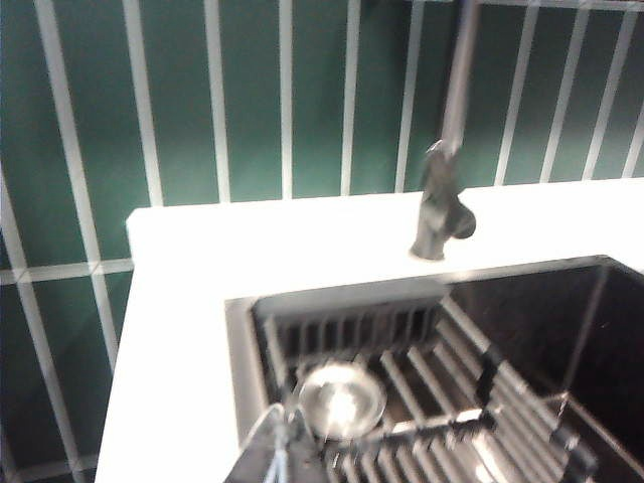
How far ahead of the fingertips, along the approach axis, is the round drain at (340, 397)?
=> 234 mm.
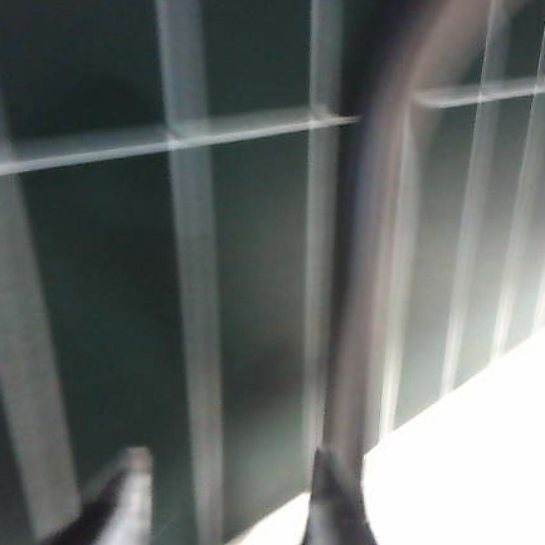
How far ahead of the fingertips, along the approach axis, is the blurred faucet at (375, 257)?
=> 110 mm.
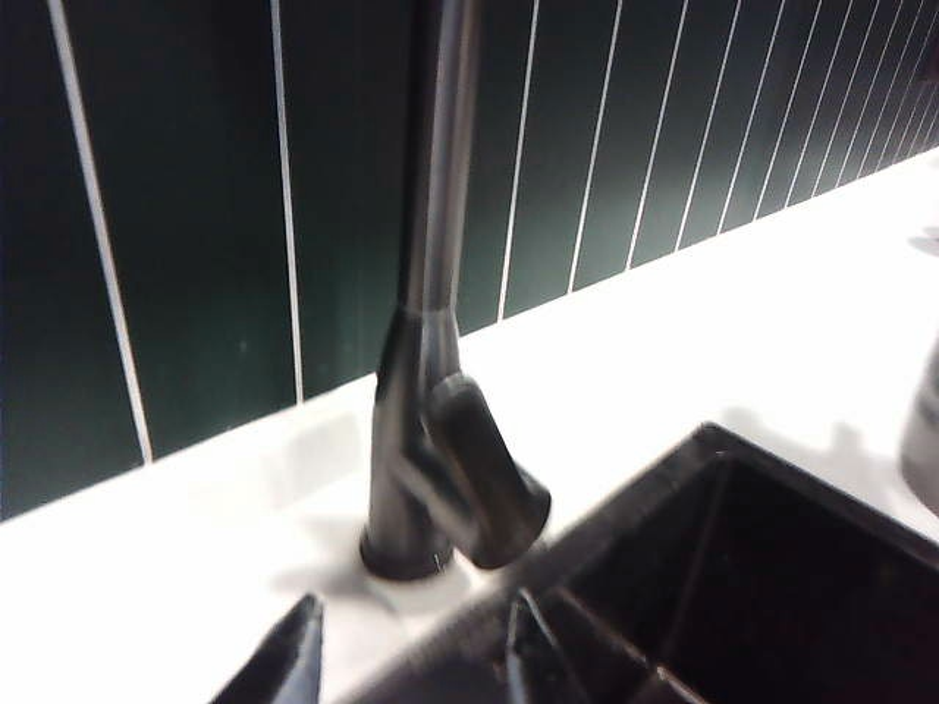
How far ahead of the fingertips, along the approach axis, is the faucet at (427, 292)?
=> 176 mm.
